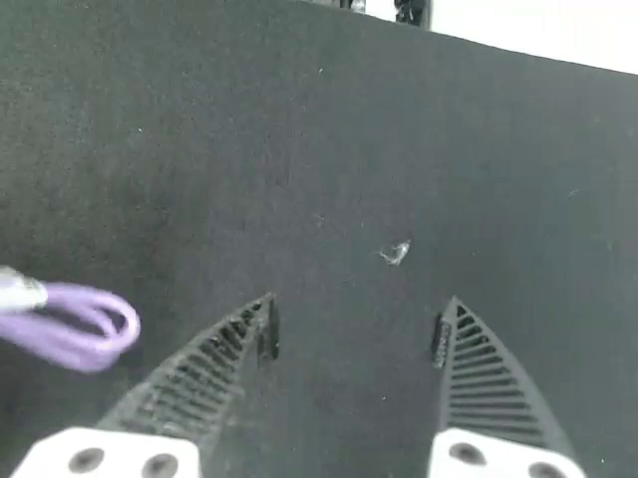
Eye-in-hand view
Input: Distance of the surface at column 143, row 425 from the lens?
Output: 3.3 in
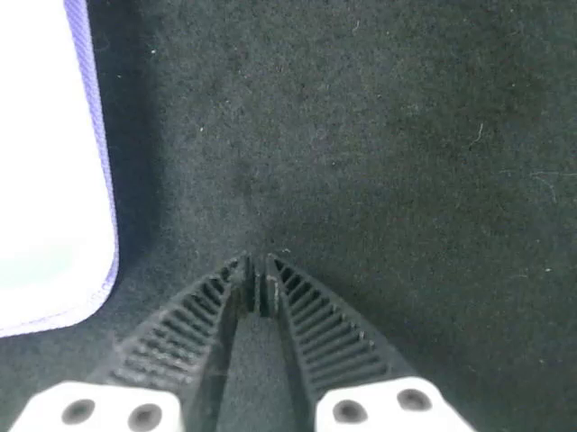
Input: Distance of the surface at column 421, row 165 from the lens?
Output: 5.6 in
